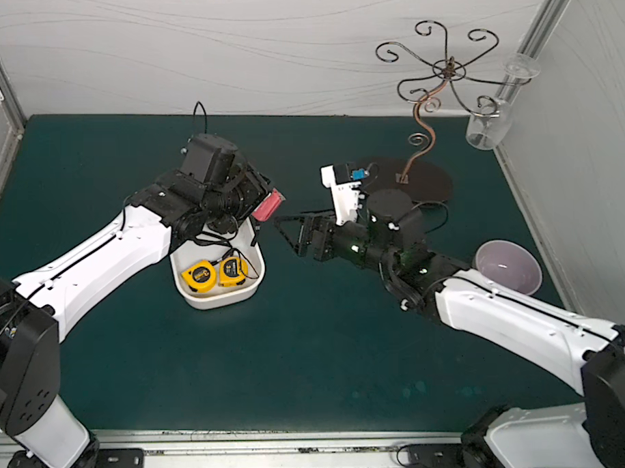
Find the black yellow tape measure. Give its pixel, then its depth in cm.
(233, 270), 94.3 cm
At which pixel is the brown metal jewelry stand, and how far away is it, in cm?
(423, 87), 82.7 cm
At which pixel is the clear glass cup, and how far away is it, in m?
(491, 119), 0.922 m
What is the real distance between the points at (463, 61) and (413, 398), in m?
0.583
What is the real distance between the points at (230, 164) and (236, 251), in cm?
32.9
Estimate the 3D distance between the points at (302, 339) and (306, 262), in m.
0.230
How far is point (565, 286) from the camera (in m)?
1.007
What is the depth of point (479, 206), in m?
1.089
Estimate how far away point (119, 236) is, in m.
0.549
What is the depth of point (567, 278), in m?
1.020
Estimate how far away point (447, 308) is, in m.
0.595
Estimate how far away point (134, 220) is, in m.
0.578
